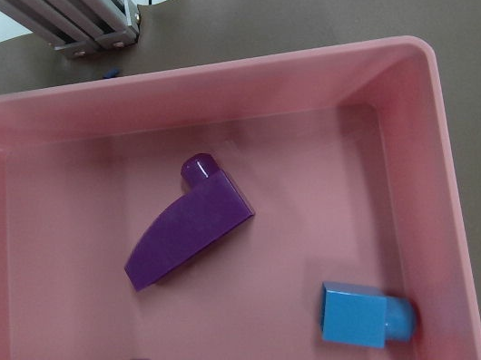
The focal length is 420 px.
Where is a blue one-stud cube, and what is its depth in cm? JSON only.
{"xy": [358, 315], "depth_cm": 26.6}
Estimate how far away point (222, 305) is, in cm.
30.8
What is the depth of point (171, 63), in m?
0.342
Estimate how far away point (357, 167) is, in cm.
31.0
